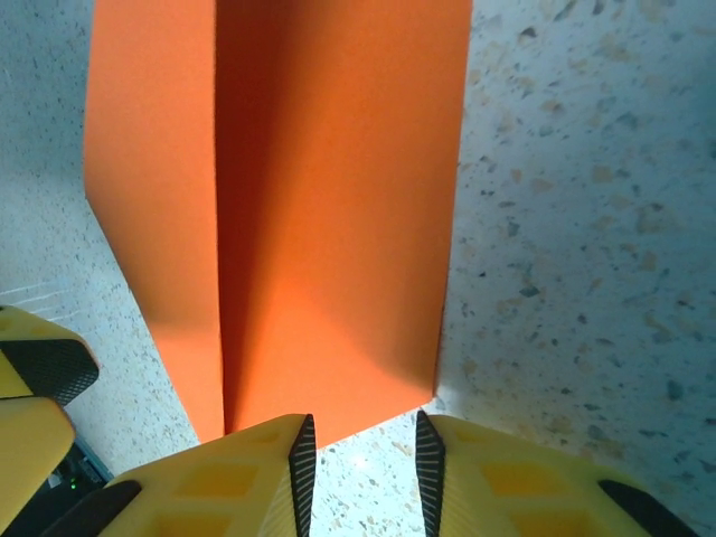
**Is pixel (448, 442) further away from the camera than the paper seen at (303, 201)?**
No.

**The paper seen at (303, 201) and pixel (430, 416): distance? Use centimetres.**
Somewhere around 6 centimetres.

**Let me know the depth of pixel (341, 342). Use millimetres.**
Around 115 millimetres.

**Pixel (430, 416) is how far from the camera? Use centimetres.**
Close to 8 centimetres.

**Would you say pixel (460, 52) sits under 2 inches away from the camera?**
No.

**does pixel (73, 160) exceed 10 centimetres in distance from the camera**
Yes.

